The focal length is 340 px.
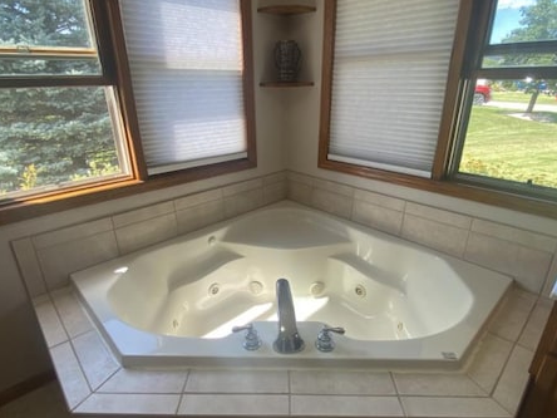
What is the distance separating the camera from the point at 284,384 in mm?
1125

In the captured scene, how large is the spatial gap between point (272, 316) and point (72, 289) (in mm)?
1061

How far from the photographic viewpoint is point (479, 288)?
61.1 inches

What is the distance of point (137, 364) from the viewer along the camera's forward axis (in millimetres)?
1189

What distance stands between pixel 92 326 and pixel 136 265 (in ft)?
1.40

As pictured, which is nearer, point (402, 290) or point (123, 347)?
point (123, 347)

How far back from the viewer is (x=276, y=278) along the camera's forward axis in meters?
2.15

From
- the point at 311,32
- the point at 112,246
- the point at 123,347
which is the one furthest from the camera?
the point at 311,32

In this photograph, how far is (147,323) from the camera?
1.64 meters

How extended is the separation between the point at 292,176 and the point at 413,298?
1.19 m

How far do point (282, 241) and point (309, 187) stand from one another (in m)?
0.49

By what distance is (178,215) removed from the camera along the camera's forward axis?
6.64ft

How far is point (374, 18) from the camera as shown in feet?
6.14

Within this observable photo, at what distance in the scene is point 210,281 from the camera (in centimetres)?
201

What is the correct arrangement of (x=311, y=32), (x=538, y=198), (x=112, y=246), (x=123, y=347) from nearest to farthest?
(x=123, y=347) → (x=538, y=198) → (x=112, y=246) → (x=311, y=32)

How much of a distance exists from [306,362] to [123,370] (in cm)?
64

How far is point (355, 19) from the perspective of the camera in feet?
6.40

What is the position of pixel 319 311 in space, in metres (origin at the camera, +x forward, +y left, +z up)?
(2.03, -0.24, -0.62)

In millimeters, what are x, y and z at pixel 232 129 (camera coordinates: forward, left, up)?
(2217, 301, 515)

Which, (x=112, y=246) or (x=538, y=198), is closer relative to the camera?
(x=538, y=198)

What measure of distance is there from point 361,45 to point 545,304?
1600 mm

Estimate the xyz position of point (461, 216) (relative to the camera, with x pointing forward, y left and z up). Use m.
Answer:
(1.74, -0.93, -0.04)
